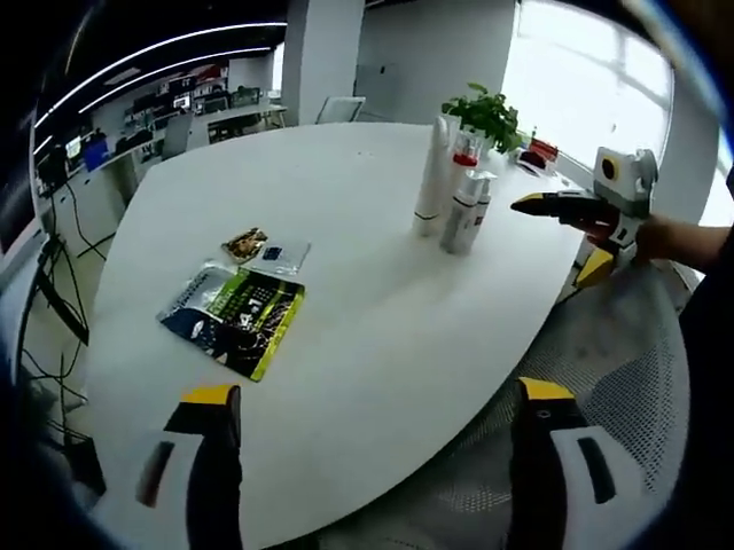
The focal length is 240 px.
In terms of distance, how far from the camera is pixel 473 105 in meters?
0.801

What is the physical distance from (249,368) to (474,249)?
35.1 centimetres

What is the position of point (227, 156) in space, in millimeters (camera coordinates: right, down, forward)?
(-470, -381, 615)

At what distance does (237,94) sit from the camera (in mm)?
2544

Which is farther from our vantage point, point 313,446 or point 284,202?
point 284,202

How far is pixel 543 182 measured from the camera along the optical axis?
0.873 metres

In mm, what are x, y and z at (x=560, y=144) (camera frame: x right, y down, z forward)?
(1810, -1247, 1558)

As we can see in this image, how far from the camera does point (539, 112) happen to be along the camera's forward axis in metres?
1.547

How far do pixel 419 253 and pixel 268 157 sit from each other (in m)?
0.543

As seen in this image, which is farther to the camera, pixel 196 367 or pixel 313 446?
pixel 196 367

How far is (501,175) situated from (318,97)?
2.536 m

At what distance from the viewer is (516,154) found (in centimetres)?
102.1

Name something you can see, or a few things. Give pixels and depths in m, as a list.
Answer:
- tabletop [379, 345]: 0.228 m

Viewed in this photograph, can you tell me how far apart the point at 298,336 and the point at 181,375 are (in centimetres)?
13.4

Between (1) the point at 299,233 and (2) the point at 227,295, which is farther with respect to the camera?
(1) the point at 299,233

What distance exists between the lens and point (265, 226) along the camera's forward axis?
13.71 inches

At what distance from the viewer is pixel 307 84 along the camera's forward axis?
2050 mm

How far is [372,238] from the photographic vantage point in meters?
0.352
